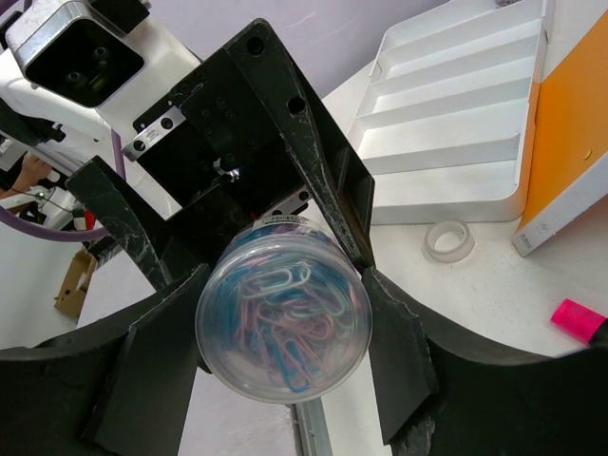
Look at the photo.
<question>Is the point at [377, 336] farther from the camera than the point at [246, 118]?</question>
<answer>no</answer>
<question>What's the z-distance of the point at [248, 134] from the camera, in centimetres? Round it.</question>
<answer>19</answer>
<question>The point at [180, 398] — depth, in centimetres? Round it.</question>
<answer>11</answer>
